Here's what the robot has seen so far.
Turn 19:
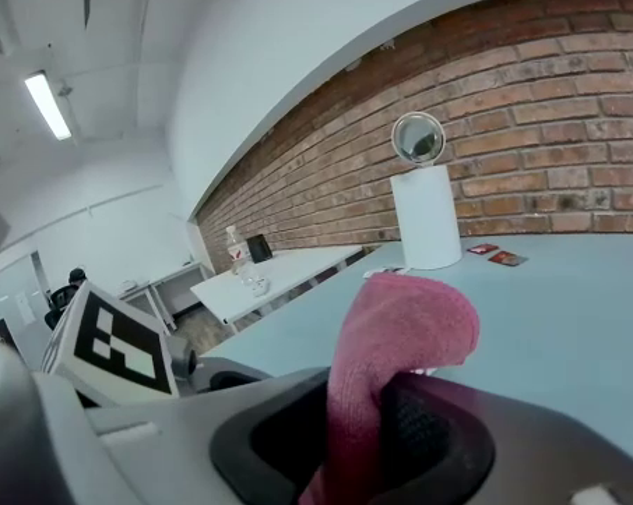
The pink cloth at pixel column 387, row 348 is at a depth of 3 inches.
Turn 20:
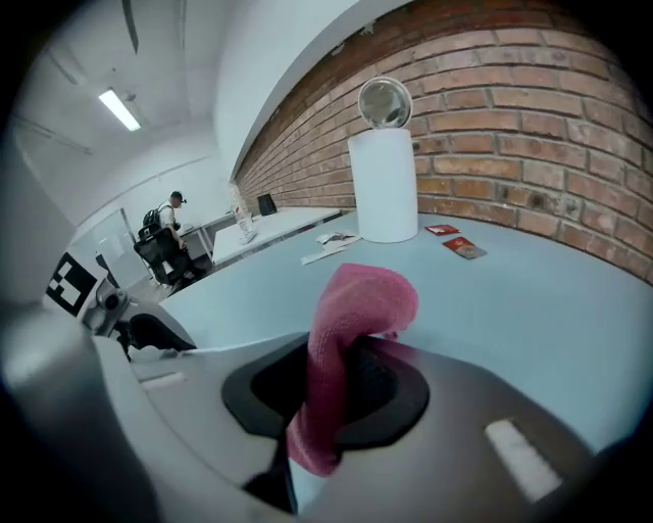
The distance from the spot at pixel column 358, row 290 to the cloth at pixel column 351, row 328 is 1 inch.
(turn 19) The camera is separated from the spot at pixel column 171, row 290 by 125 inches.
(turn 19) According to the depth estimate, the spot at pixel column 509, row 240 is 16 inches from the camera.
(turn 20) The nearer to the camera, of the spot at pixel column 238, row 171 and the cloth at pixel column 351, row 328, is the cloth at pixel column 351, row 328.
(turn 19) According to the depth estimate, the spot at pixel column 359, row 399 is 3 inches from the camera.
